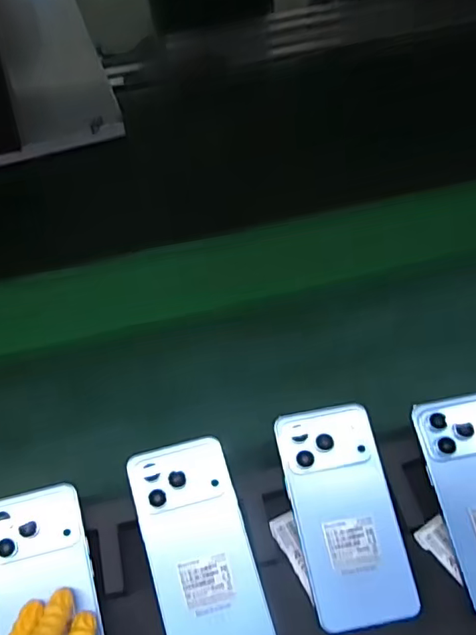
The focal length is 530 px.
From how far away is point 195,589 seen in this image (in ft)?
1.180

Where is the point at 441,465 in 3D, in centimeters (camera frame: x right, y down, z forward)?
(15.8, 11.7, 41.3)

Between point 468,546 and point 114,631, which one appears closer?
point 114,631

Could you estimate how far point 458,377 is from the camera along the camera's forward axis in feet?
1.682

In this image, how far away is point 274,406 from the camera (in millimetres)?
482

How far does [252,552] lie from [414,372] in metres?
0.247

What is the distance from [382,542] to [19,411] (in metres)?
0.341

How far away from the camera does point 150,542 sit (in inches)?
14.64

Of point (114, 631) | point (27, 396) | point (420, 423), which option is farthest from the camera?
point (27, 396)

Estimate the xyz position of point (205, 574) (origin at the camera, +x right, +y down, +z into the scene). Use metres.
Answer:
(-0.024, 0.189, 0.365)

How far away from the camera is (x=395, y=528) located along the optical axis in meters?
0.388

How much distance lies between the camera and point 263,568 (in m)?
0.374

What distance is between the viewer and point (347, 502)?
39.7 cm

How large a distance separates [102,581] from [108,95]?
59.1 cm

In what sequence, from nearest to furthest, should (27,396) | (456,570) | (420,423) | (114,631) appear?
(114,631) → (456,570) → (420,423) → (27,396)

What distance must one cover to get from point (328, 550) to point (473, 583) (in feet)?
0.353

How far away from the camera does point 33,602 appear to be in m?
0.337

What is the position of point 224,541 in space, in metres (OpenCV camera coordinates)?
(-0.010, 0.168, 0.376)

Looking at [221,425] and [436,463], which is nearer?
[436,463]

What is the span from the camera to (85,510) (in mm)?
383

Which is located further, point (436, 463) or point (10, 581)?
point (436, 463)

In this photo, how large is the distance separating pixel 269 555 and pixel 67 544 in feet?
0.503

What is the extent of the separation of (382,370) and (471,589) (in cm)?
21.3
